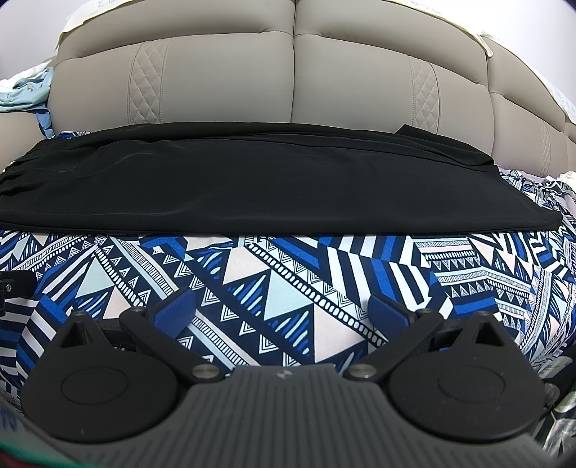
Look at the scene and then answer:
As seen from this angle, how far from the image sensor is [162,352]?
0.06 metres

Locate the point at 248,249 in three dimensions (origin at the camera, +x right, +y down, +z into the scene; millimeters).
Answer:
(-24, 13, 178)

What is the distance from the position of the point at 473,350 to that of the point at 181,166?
270 mm

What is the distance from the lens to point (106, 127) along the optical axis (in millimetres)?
496

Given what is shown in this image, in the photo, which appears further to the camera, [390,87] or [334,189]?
[390,87]

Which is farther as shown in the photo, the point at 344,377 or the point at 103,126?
the point at 103,126

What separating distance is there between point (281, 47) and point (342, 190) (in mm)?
494

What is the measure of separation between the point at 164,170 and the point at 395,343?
0.25m

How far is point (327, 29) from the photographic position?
0.53 metres

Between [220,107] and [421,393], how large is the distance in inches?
23.49

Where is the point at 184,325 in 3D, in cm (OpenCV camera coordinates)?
(-4.9, 4.7, 12.0)

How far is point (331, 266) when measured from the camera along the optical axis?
175 mm

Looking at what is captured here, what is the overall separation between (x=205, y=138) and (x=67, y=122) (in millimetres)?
488

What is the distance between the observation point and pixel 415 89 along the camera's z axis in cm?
56.9

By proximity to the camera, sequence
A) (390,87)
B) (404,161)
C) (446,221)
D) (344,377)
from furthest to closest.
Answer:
(390,87) > (404,161) > (446,221) > (344,377)

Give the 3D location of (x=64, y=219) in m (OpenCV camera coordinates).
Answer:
(-0.182, -0.008, 0.167)

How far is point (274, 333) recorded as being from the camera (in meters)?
0.14

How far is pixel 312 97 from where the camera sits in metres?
0.57

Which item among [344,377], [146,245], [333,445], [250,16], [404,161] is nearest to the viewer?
[333,445]

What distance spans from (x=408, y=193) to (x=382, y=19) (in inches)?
23.52

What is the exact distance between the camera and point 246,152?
28.6cm

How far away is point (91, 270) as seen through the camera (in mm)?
146

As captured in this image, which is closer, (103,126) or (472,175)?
(472,175)
